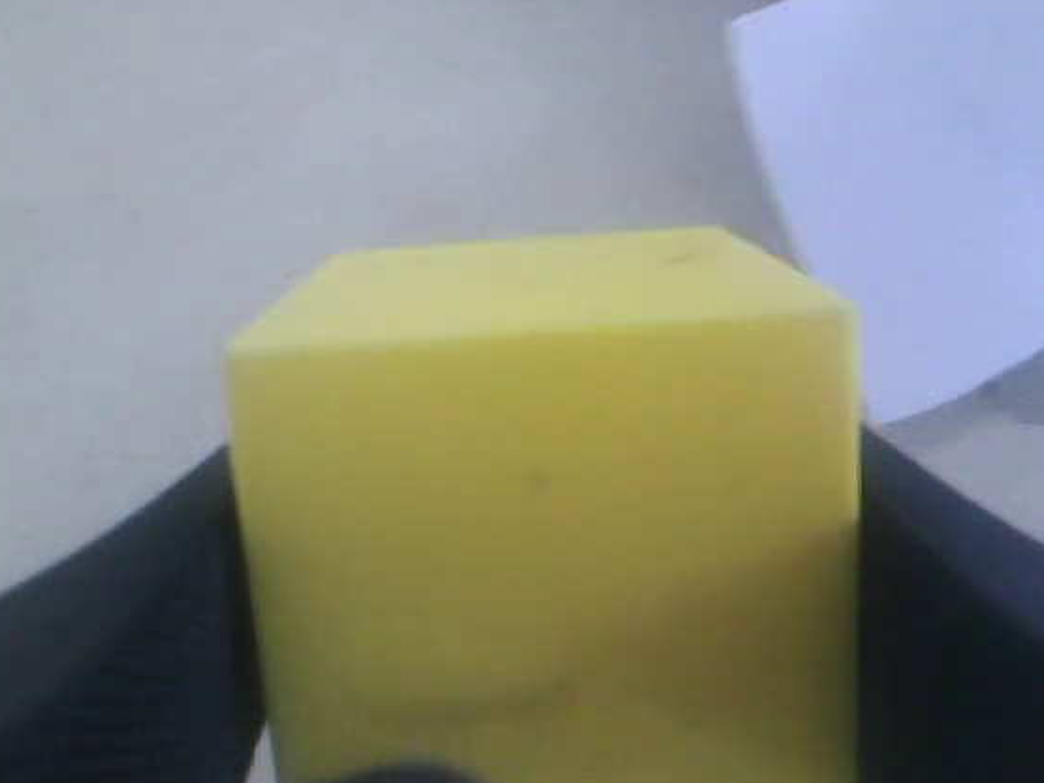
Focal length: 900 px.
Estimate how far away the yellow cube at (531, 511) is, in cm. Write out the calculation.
Real span ≈ 6.5 cm
Edge pixels: (239, 511), (856, 511)
Span in pixels = 856 − 239 = 617 px
Depth = focal length × real span / span in pixels = 900 × 6.5 / 617 = 9.5 cm
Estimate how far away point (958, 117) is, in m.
0.242
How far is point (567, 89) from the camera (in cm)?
27.3
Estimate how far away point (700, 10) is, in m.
0.278
